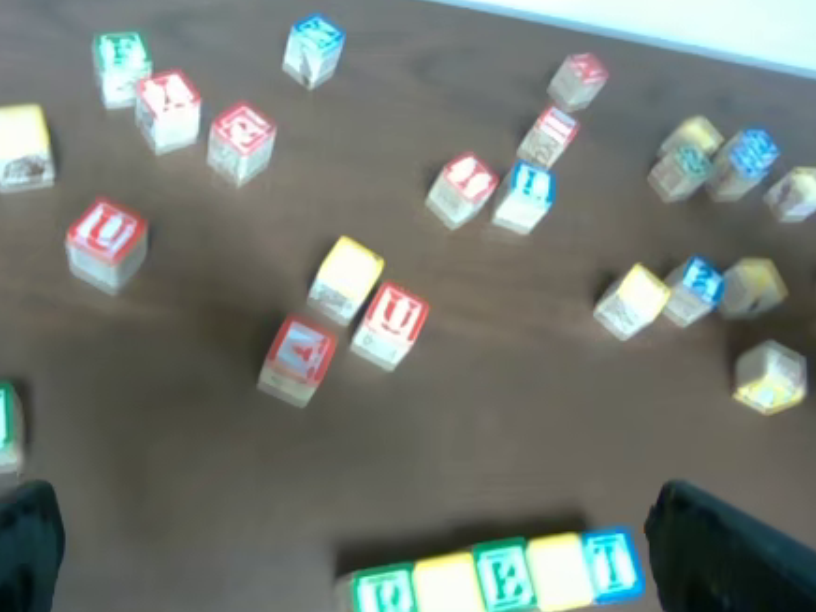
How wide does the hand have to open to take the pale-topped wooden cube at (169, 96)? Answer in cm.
4.4 cm.
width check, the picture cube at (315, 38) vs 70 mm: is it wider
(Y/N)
N.
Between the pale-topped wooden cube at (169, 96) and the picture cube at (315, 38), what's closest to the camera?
The pale-topped wooden cube.
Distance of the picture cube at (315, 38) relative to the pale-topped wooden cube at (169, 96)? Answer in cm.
12.4 cm.
